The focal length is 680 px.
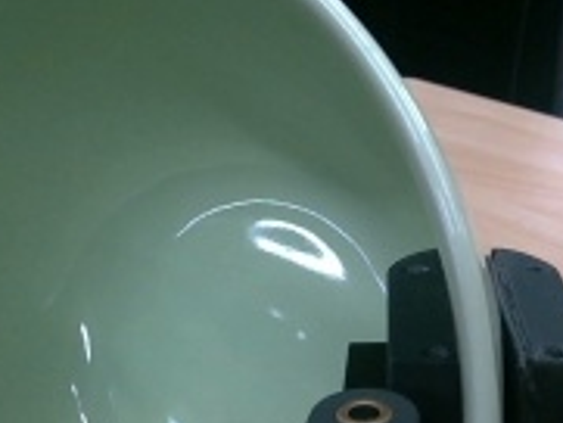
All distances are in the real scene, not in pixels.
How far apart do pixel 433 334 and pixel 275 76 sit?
7.1 cm

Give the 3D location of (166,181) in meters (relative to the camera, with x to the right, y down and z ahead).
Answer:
(-0.027, -0.007, 0.177)

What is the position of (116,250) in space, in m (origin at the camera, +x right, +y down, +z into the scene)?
(-0.040, 0.010, 0.181)

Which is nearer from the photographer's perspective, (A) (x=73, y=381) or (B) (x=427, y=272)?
(B) (x=427, y=272)

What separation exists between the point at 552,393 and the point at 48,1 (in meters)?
0.116

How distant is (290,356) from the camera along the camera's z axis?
0.530 feet

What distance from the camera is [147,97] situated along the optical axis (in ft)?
0.538

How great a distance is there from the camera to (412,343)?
7.7cm

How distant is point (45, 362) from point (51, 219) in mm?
36

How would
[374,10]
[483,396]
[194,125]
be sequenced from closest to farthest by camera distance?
[483,396], [194,125], [374,10]

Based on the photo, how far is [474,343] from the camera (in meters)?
0.072

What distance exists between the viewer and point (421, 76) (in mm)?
1440

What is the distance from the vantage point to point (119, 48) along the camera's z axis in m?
0.151

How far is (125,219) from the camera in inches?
7.12

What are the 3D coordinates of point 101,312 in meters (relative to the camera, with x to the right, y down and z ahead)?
(-0.044, 0.026, 0.181)

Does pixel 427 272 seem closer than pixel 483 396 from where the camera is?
No

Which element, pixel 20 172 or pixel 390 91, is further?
pixel 20 172

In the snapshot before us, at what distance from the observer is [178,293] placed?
0.574 ft

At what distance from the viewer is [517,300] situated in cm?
8.2

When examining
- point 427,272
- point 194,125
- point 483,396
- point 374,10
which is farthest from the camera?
point 374,10

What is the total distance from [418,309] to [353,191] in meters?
0.063

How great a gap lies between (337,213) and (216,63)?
41mm

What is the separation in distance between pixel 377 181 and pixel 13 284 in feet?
0.331
